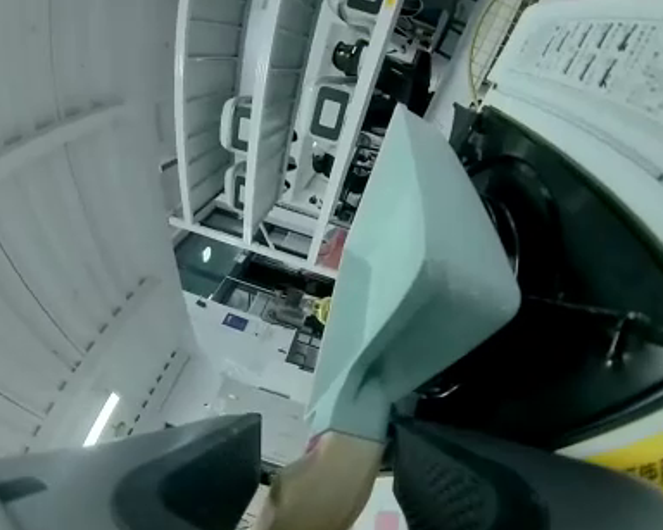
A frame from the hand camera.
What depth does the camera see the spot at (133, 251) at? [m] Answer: Depth: 2.393 m.
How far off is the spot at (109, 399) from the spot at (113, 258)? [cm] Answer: Straight line: 140.4 cm.
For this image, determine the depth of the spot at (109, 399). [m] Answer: I'd estimate 1.878 m.
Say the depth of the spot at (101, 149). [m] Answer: That's 1.594 m.
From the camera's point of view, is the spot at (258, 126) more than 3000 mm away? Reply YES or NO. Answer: NO.
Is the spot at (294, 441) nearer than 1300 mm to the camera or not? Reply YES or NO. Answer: NO.
